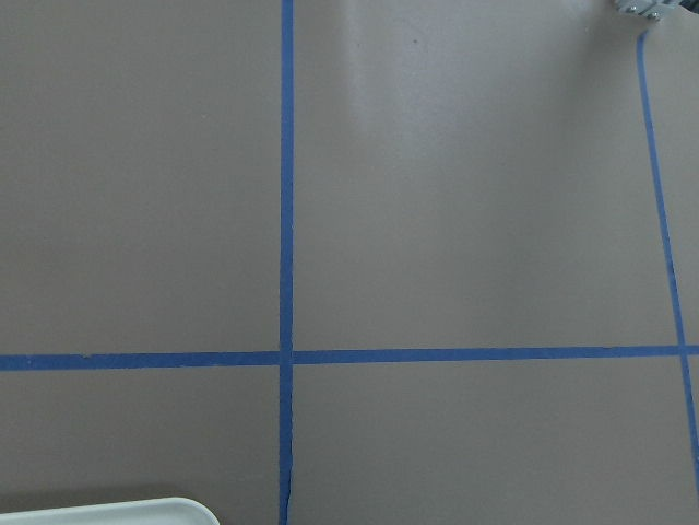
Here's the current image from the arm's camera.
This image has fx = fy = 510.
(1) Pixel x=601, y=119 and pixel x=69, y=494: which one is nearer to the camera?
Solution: Pixel x=69, y=494, I think.
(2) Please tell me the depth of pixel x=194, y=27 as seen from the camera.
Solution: Maybe 15.8 inches.
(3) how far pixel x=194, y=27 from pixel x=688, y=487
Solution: Roughly 23.6 inches.
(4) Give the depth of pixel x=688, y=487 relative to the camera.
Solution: Depth: 18.8 inches.
